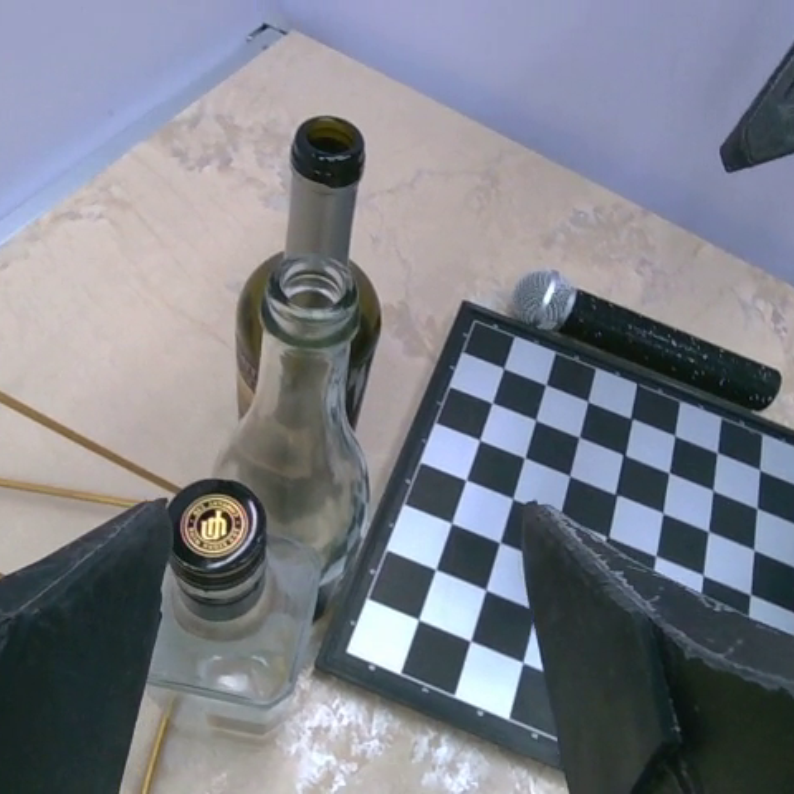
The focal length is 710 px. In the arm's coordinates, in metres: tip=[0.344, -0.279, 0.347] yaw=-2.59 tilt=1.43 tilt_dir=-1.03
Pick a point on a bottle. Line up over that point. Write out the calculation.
Bottle: at (326, 149)
Where the gripper would land: (295, 750)
Offset right in the image ≈ -0.010 m (measured parallel to the ground, though from here the point appears right of the landing spot)
Offset up in the image ≈ 0.175 m
Image right, in the arm's axes = (cos(yaw), sin(yaw)) = (cos(-2.59), sin(-2.59)) = (-0.852, -0.524)
Image up, in the arm's axes = (-sin(yaw), cos(yaw)) = (0.524, -0.852)
Move = offset right × image right + offset up × image up = -0.010 × (-0.852, -0.524) + 0.175 × (0.524, -0.852) = (0.100, -0.144) m
New position = tip + move = (0.344, -0.279) + (0.100, -0.144) = (0.444, -0.423) m
Distance to move = √(0.100² + (-0.144)²) = 0.175 m
Already lined up (within 0.02 m)? 0.175 ≥ 0.02, so no
